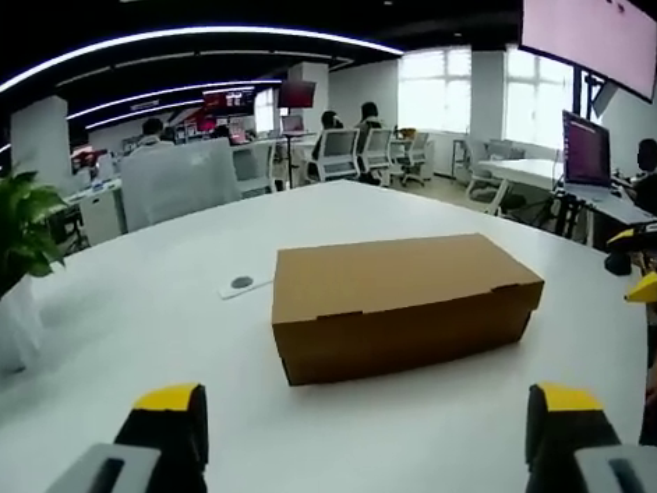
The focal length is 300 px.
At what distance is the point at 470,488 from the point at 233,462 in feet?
0.668

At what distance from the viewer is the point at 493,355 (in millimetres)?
295

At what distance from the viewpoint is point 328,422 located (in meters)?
0.241

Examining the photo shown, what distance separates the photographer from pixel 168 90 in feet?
15.643

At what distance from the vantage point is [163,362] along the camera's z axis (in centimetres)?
31.4

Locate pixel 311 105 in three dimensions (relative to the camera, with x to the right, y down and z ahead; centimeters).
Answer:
(-24.8, -179.2, 345.1)

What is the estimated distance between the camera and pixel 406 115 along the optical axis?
539.3cm

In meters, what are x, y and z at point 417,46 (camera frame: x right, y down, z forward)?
(1.634, -3.995, 4.664)

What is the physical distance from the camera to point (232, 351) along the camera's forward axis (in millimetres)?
337

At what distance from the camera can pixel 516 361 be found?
278 mm

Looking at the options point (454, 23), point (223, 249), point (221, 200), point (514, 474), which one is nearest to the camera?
point (514, 474)

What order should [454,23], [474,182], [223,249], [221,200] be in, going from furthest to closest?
1. [454,23]
2. [474,182]
3. [221,200]
4. [223,249]

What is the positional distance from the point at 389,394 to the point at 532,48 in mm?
895

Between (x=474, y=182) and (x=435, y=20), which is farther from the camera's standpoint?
(x=435, y=20)

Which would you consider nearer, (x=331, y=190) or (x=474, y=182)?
(x=331, y=190)

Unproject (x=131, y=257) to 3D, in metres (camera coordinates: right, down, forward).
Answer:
(-0.499, 0.021, 0.622)

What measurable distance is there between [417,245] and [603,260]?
1.814 ft

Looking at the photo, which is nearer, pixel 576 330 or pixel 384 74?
pixel 576 330

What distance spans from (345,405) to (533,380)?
21.4 centimetres

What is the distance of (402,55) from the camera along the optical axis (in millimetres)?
5049

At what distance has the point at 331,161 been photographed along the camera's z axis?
9.993 feet

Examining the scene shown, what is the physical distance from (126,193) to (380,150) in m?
3.412

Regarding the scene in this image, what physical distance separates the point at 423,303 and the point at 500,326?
0.120 m
